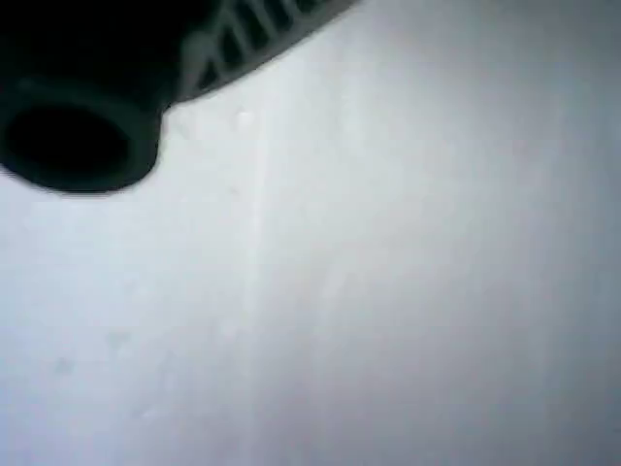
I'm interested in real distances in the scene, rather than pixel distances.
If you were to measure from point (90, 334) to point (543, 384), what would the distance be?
259mm

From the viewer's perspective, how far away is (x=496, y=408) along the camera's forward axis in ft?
0.854

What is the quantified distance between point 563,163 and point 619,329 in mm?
106

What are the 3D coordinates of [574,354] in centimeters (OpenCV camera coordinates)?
(16.0, 7.6, 26.1)

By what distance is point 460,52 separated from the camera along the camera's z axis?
0.237m

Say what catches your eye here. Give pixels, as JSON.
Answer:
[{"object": "black sleeve", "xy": [78, 137]}]

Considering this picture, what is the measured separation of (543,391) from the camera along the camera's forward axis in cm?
26.2

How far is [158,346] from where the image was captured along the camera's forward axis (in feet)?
0.786

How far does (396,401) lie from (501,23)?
0.216 metres

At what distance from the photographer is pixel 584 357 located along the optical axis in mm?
262

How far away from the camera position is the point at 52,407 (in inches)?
9.37

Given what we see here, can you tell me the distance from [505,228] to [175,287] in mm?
186

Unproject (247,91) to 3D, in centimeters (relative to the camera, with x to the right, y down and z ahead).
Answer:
(-3.0, -7.0, 23.0)

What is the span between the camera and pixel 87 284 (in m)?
0.234

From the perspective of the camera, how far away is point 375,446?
0.256 metres
